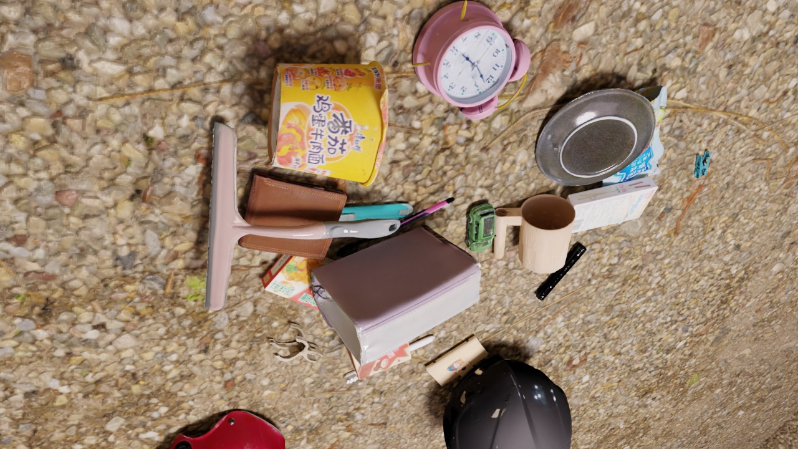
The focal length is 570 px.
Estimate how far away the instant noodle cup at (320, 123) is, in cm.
62.4
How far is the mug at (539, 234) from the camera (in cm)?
92.3
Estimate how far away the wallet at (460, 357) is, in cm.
112.0
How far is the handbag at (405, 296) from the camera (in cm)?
79.7
